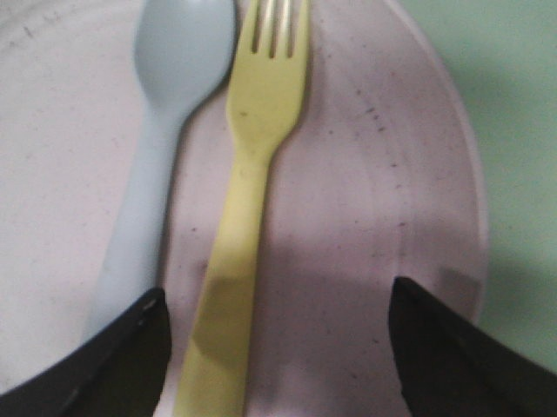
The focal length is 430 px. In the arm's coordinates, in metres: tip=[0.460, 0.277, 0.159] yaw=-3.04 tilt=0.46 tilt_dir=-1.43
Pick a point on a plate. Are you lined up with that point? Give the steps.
Plate: pixel (376, 200)
Where the gripper would land: (288, 299)
Offset right in the image ≈ 0.032 m
Offset up in the image ≈ 0.034 m
Image right, in the arm's axes = (cos(yaw), sin(yaw)) = (cos(-3.04), sin(-3.04)) = (-0.995, -0.101)
Image up, in the arm's axes = (-sin(yaw), cos(yaw)) = (0.101, -0.995)
Move = offset right × image right + offset up × image up = 0.032 × (-0.995, -0.101) + 0.034 × (0.101, -0.995) = (-0.028, -0.037) m
Goal = tip + move = (0.460, 0.277) + (-0.028, -0.037) = (0.432, 0.240) m
Length of the move = √((-0.028)² + (-0.037)²) = 0.046 m
Lined up (within 0.02 m)? 0.046 ≥ 0.02, so no
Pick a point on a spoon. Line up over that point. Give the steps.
Spoon: pixel (184, 38)
Where the gripper would land: (288, 299)
Offset right in the image ≈ -0.033 m
Offset up in the image ≈ 0.090 m
Image right, in the arm's axes = (cos(yaw), sin(yaw)) = (cos(-3.04), sin(-3.04)) = (-0.995, -0.101)
Image up, in the arm's axes = (-sin(yaw), cos(yaw)) = (0.101, -0.995)
Move = offset right × image right + offset up × image up = -0.033 × (-0.995, -0.101) + 0.090 × (0.101, -0.995) = (0.042, -0.086) m
Goal = tip + move = (0.460, 0.277) + (0.042, -0.086) = (0.502, 0.191) m
Length of the move = √(0.042² + (-0.086)²) = 0.096 m
Already lined up (within 0.02 m)? 0.096 ≥ 0.02, so no
